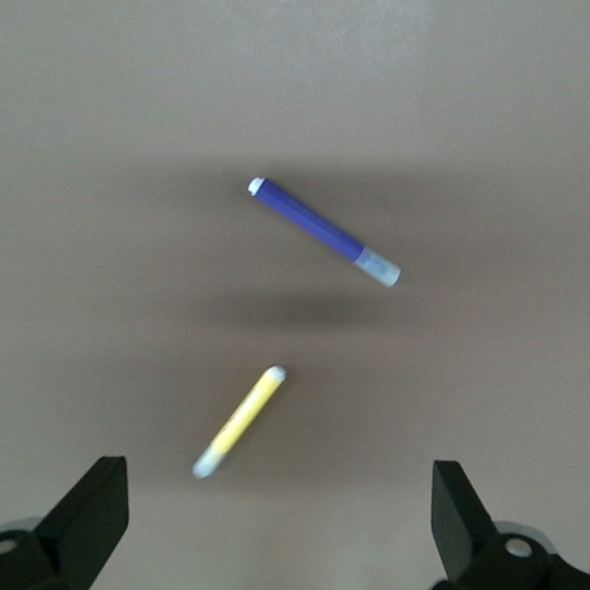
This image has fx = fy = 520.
Q: To get the purple pen at pixel (264, 189) onto the yellow pen at pixel (271, 380), is the required image direction down or up?
A: down
Q: In the frame, are the jaws right or left of the yellow pen at pixel (271, 380)?
A: right
